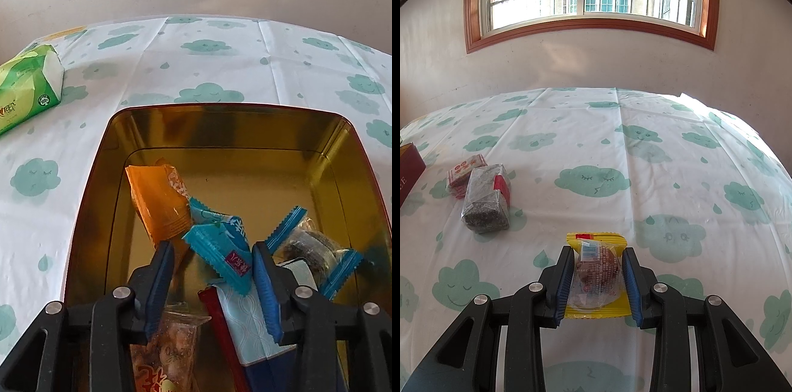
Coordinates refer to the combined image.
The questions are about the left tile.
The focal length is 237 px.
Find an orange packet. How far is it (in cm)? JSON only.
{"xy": [157, 201], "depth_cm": 12.2}
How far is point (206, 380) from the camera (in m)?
0.109
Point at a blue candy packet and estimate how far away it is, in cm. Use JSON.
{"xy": [221, 251], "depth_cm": 11.4}
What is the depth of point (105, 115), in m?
0.217
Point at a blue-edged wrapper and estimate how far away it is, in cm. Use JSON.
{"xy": [315, 244], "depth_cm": 13.1}
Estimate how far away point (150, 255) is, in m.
0.150
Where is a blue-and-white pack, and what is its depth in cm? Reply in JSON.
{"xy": [253, 326], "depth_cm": 10.3}
